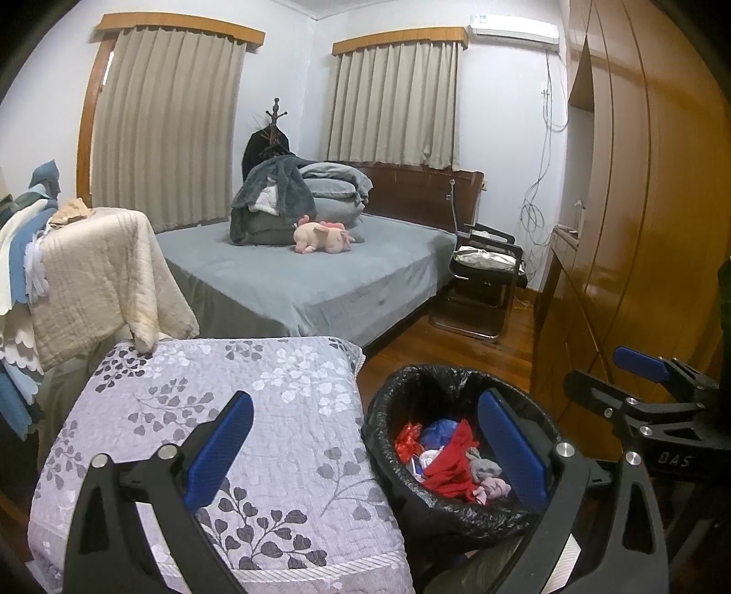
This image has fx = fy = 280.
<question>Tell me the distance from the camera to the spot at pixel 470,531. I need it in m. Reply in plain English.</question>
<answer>Roughly 0.23 m.</answer>
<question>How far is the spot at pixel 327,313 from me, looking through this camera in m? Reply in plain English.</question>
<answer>0.97 m, roughly.</answer>
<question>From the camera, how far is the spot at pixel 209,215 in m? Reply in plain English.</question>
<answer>Roughly 2.36 m.</answer>
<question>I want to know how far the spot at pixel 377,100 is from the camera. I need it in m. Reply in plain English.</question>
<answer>2.24 m, roughly.</answer>
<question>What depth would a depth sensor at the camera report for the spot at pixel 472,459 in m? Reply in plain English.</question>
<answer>0.45 m.</answer>
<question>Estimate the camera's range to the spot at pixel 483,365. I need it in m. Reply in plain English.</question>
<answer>I'd estimate 1.42 m.</answer>
